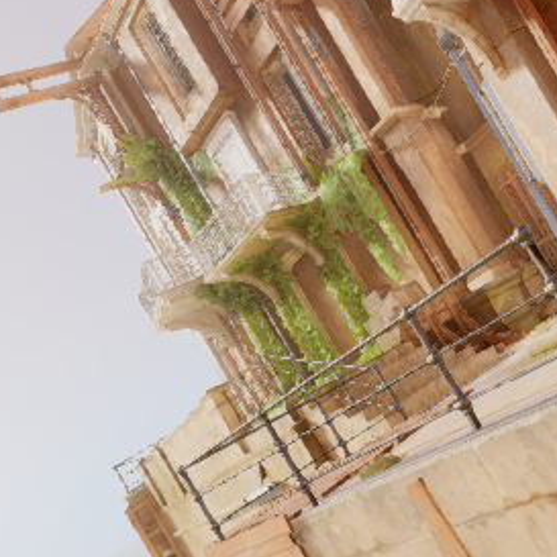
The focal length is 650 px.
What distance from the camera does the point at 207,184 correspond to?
21.4 meters

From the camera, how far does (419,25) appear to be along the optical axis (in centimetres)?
1654

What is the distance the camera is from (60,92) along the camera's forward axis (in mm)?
23122

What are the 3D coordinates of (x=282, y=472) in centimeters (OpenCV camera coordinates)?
(10, 374, 1229)

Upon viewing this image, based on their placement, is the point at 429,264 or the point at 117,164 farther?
the point at 117,164

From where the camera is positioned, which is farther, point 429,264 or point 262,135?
point 262,135

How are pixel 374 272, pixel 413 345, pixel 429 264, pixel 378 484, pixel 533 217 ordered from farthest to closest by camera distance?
pixel 374 272 > pixel 429 264 > pixel 533 217 > pixel 413 345 > pixel 378 484

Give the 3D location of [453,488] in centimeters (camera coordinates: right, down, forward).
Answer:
(119, 144, 418)

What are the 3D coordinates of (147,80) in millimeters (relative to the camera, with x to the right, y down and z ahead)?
(-3547, -5554, 21253)

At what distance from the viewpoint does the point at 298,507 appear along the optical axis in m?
6.17

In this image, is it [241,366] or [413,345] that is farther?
[241,366]

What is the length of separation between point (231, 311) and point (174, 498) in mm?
5995

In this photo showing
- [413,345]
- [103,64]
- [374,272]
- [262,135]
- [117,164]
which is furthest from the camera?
[117,164]

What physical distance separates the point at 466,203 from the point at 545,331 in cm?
756

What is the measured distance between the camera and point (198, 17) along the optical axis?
771 inches

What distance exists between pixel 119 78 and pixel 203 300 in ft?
24.7

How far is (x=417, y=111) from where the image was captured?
15.5 meters

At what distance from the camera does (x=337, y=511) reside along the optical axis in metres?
5.16

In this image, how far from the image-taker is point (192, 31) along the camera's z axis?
1943cm

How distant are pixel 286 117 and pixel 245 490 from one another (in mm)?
9723

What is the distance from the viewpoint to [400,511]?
4.61m

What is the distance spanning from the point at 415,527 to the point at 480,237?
36.4ft

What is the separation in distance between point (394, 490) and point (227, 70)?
1629 cm
